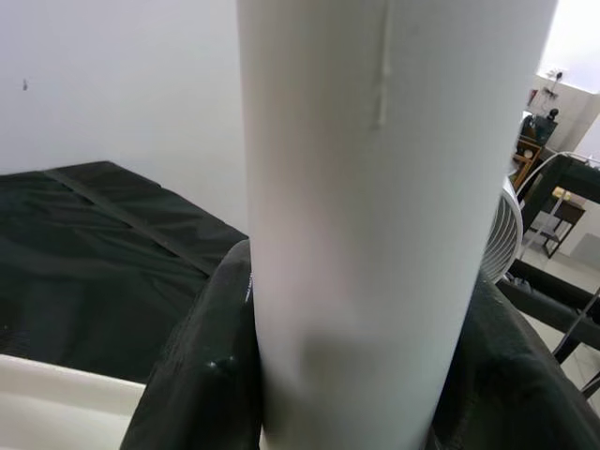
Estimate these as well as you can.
Please estimate how far the point at x=157, y=226 lies from the leg at x=384, y=215.
53.9 centimeters.
Please estimate how far the point at x=50, y=173 lies from the point at x=385, y=432.
58.7 centimeters.
Please estimate how far the point at x=124, y=242 lies from the point at x=11, y=229.
12.4 centimeters.
Please estimate how far the point at x=131, y=193 lies from the point at x=378, y=379.
59.8 centimeters.
Is the camera more than 2.8 centimeters away from the leg at x=384, y=215?
Yes.
Which is nearer to the camera, would you say: the point at x=11, y=229 or the point at x=385, y=432?
The point at x=385, y=432.
I want to know how far the point at x=378, y=379 is from the camera.
5.5 centimeters.
